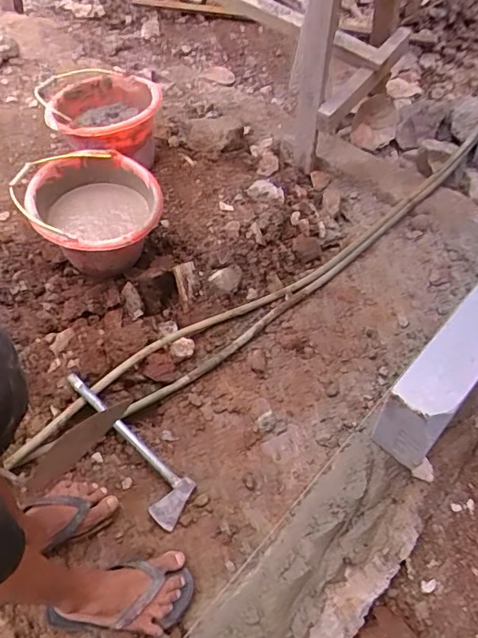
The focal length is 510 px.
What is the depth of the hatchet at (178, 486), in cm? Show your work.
Endpoints: (66, 379), (188, 501)
True span ≈ 34.1 cm
Span in the image = √((188 - 66)² + (501 - 379)²) = 173 px
Distance = focal length × true span / span in the image = 510 × 34.1 / 173 = 100.5 cm
